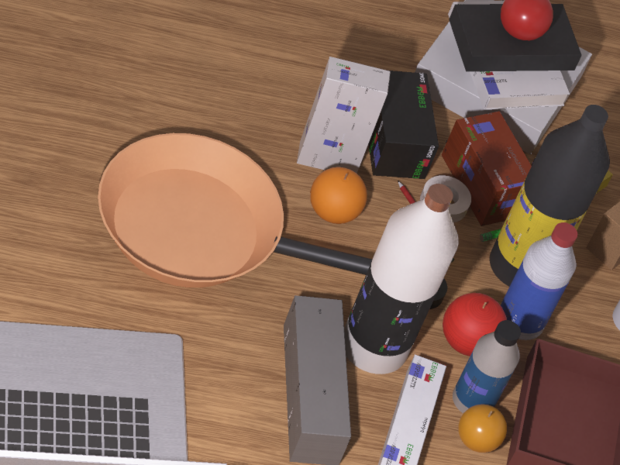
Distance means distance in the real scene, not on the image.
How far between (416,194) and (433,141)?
8.0 centimetres

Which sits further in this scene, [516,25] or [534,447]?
[516,25]

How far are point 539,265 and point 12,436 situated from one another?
0.687 meters

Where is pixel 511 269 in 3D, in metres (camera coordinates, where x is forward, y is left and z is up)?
(2.948, -0.263, -0.048)

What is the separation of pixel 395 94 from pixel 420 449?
542mm

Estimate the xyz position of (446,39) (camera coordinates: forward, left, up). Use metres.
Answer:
(3.154, -0.190, 0.270)

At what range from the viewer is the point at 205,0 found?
3.165 m

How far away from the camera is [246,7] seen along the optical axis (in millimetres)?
3174

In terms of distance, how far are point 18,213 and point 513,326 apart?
2.111 ft

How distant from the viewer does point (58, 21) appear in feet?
10.098

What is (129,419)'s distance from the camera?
106.14 inches

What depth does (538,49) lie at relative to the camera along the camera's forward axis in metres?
3.098

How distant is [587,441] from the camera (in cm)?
284.3

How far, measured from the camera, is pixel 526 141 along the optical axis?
10.206 feet

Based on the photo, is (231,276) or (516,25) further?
(516,25)

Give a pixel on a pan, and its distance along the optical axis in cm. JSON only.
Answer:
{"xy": [199, 212], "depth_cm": 292.5}

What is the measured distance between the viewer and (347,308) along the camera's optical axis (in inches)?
113.73

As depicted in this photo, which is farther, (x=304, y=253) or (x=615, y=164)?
(x=615, y=164)

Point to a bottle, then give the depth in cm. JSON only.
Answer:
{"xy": [488, 367], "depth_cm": 274.9}
